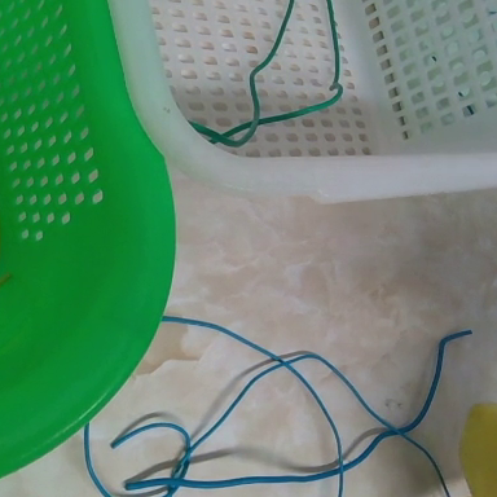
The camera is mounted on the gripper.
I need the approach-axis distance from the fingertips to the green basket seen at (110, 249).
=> 0.067 m.
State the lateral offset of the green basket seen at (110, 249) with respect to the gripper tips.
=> 0.030 m to the left.
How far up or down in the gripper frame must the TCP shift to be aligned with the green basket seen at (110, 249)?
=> 0.002 m up.
